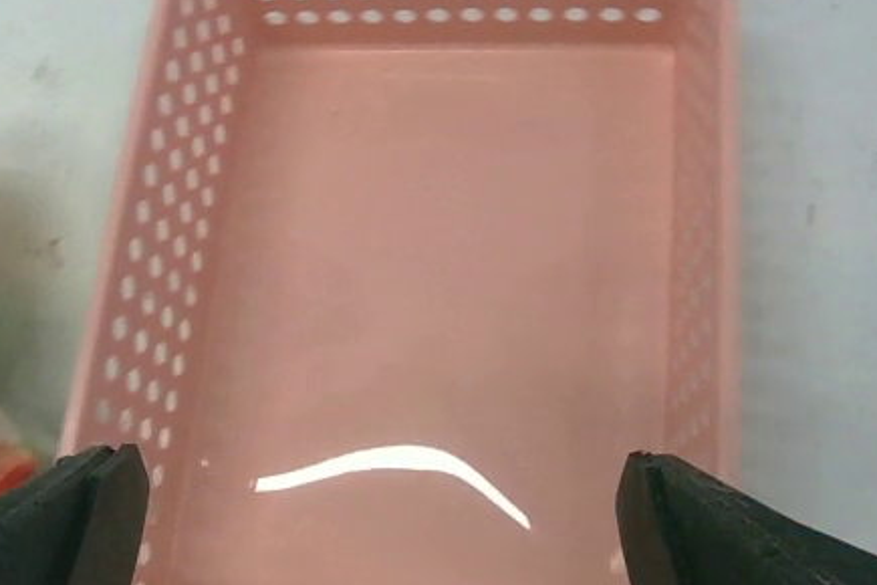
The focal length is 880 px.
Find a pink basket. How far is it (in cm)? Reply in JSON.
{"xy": [412, 319], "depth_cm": 36.3}
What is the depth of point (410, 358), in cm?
35.8
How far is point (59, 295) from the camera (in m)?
0.394
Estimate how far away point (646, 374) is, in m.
0.340
